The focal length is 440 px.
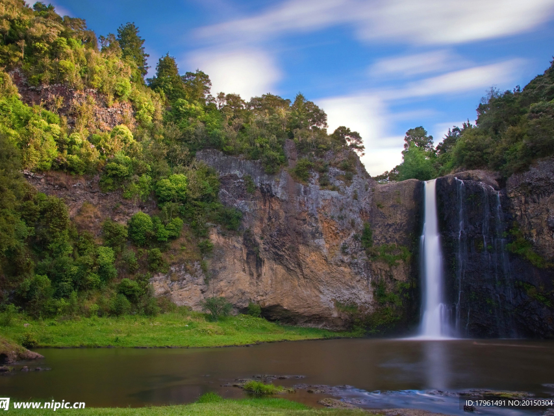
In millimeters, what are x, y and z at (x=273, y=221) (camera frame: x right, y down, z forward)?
(-286, 1179, 39191)

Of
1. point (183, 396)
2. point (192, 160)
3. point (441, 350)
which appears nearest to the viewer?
point (183, 396)

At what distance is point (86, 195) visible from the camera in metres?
35.1

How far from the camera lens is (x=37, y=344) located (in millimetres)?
23699

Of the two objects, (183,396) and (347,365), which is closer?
(183,396)

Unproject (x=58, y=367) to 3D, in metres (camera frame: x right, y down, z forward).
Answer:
(-8.82, 6.43, 17.89)

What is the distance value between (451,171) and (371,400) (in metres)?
36.7

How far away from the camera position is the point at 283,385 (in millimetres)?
15968

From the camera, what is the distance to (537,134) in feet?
117

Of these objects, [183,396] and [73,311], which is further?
[73,311]

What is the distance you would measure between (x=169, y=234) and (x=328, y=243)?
535 inches

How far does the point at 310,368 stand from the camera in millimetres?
20239

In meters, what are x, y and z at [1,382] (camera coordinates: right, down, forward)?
(-9.29, 5.88, 14.98)

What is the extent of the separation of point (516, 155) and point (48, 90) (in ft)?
131

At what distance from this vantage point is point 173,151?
134ft

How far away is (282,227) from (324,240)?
384 centimetres

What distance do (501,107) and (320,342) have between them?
34.4 meters

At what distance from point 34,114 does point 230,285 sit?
2051 cm

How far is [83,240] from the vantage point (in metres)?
32.5

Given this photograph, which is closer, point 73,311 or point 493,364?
point 493,364

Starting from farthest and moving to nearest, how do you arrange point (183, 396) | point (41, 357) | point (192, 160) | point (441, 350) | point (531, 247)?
1. point (192, 160)
2. point (531, 247)
3. point (441, 350)
4. point (41, 357)
5. point (183, 396)

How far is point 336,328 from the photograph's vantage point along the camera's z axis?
124 feet

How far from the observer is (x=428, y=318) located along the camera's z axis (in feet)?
118
